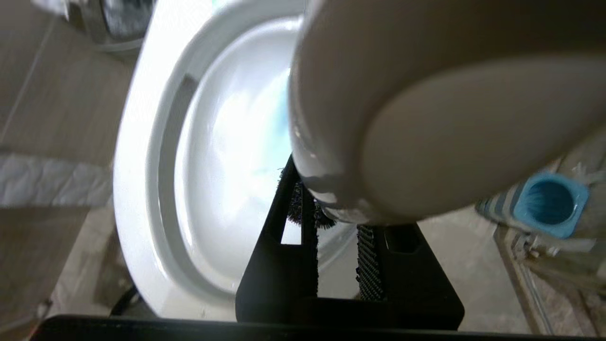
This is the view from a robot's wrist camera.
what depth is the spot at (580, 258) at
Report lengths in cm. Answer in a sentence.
Looking through the camera, the spot at (580, 258) is about 48.9 cm away.

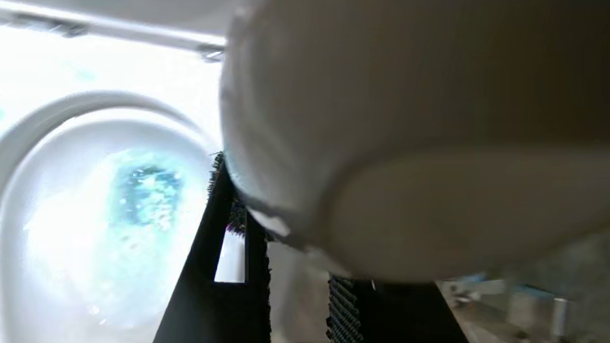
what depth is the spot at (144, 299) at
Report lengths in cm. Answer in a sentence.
Looking through the camera, the spot at (144, 299) is about 55.6 cm away.

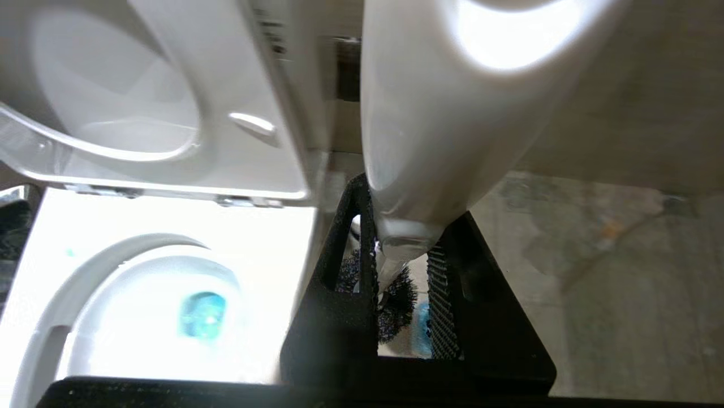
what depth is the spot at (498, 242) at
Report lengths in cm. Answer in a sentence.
Looking through the camera, the spot at (498, 242) is about 93.2 cm away.

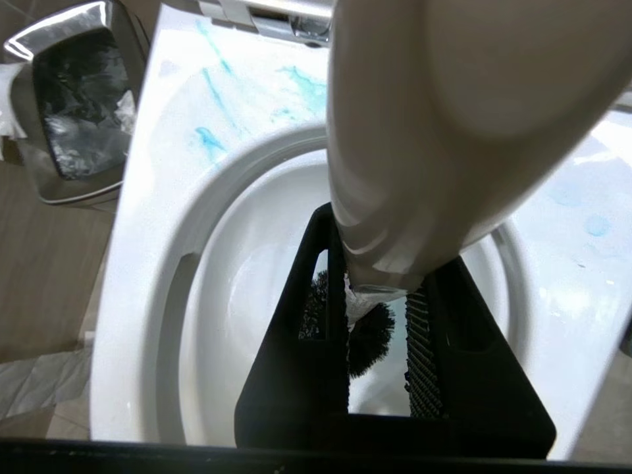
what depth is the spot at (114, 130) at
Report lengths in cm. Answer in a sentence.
Looking through the camera, the spot at (114, 130) is about 55.8 cm away.

